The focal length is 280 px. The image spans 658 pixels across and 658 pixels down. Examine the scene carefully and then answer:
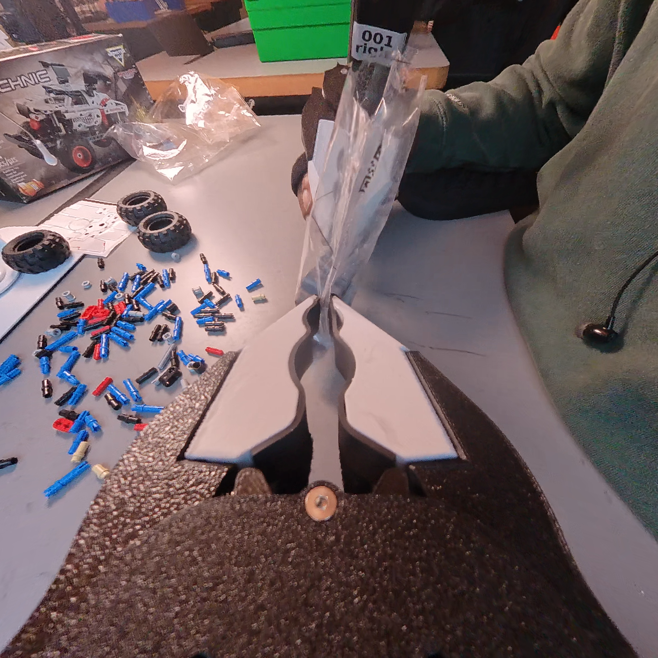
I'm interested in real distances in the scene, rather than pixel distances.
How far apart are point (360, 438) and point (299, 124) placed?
0.642 m

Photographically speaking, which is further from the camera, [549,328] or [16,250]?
[16,250]

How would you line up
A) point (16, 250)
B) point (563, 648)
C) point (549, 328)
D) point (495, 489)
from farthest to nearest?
point (16, 250)
point (549, 328)
point (495, 489)
point (563, 648)

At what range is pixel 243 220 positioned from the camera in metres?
0.351

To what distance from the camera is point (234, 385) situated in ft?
0.272

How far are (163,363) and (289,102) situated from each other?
0.633m

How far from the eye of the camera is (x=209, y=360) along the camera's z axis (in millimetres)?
227

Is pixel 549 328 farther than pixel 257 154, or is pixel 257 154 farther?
pixel 257 154

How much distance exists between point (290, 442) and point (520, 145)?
393mm

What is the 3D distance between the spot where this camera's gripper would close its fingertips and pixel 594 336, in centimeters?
16.2

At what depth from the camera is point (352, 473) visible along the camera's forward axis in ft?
0.553

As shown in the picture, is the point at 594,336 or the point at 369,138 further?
the point at 594,336

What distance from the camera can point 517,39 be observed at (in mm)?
731

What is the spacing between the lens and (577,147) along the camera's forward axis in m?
0.210

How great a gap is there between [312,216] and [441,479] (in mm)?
130

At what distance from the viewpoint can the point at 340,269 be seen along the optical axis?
0.140m

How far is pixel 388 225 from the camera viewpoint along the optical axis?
1.064 ft

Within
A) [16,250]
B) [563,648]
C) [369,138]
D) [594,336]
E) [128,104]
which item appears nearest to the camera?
[563,648]

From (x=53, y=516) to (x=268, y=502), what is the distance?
0.207 m

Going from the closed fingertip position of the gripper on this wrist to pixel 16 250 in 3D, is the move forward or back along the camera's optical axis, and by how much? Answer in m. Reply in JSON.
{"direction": "forward", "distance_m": 0.142}

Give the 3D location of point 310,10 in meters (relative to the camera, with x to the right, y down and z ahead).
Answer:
(-0.036, -0.629, 0.544)

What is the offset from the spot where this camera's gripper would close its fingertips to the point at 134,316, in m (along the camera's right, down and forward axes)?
(-0.181, 0.003, 0.104)

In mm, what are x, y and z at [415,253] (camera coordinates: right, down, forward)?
(91, -80, 291)

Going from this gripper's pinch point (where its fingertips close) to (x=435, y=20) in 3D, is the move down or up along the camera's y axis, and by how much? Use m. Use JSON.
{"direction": "up", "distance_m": 0.742}

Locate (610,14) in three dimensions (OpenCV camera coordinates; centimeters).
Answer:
(22.6, -25.3, 22.2)

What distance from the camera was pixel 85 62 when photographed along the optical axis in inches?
15.84

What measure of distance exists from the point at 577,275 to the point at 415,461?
208 mm
